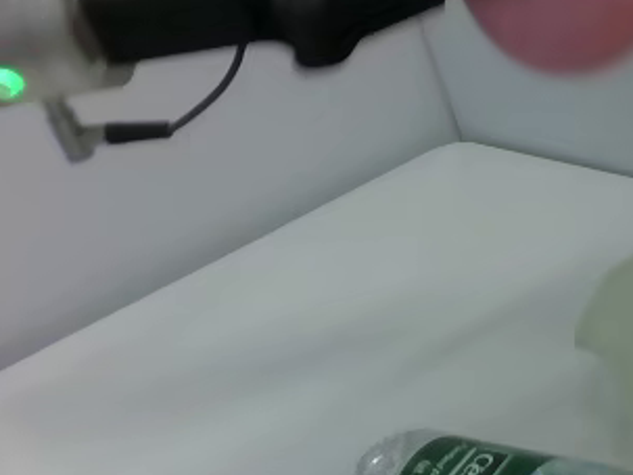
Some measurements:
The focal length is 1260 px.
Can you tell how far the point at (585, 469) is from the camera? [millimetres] 412 millimetres
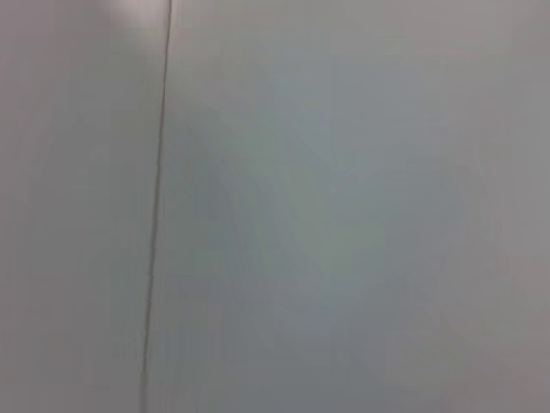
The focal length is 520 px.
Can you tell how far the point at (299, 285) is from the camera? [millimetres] 446 millimetres
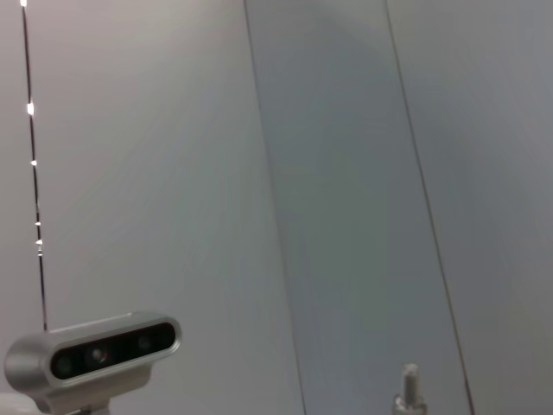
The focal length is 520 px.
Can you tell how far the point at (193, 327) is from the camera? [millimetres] 849 millimetres
